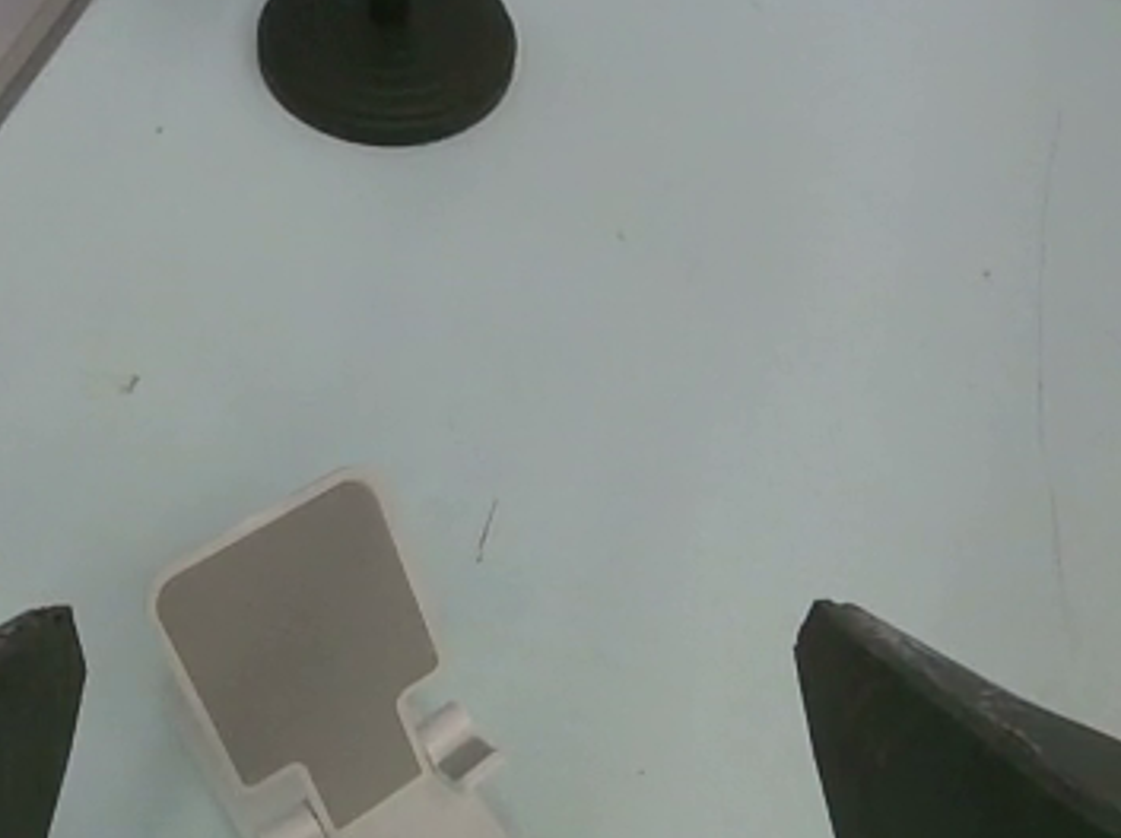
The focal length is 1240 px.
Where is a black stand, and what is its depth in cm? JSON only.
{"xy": [389, 46], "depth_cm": 53.0}
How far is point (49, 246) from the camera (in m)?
0.485
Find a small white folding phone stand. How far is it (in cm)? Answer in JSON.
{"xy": [296, 626], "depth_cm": 30.6}
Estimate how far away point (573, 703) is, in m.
0.405
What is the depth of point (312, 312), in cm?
47.8
